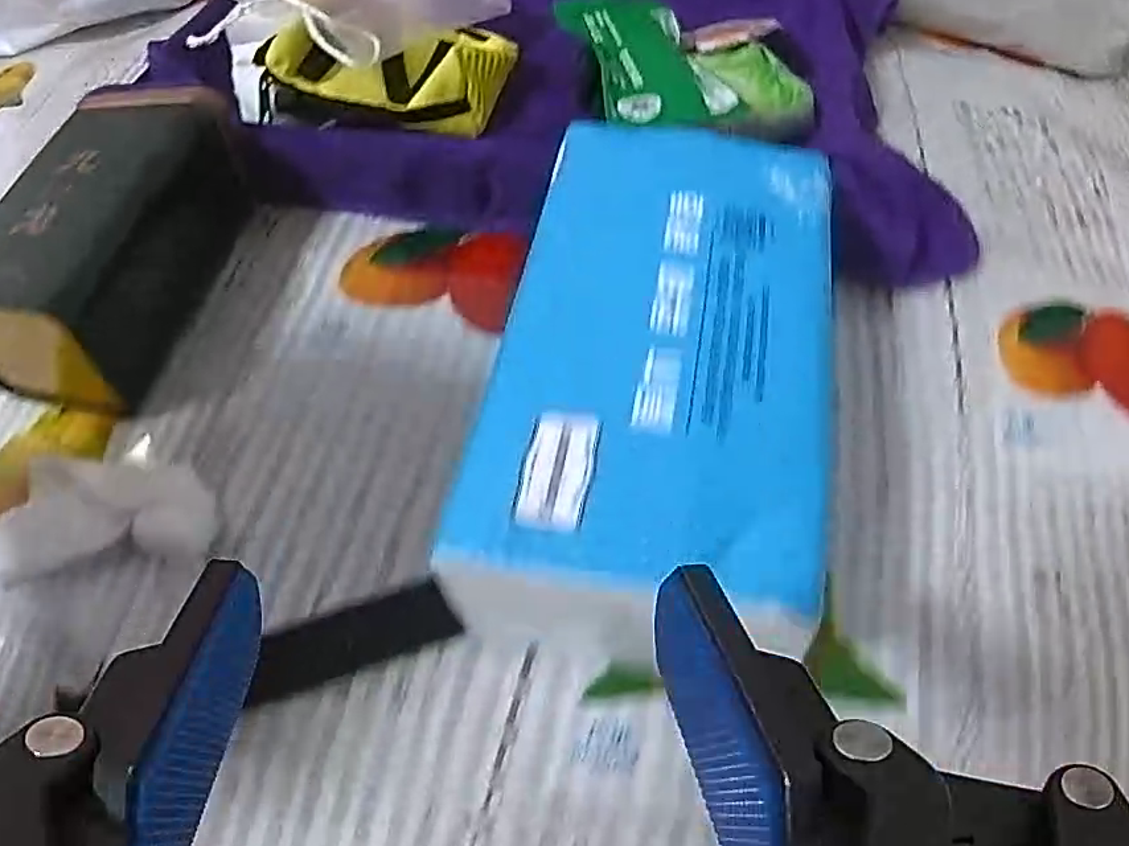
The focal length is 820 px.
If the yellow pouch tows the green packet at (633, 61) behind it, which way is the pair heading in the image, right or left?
Left
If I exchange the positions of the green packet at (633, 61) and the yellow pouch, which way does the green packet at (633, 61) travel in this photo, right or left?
Left
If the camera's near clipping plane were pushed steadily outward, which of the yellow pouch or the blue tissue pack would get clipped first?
The blue tissue pack
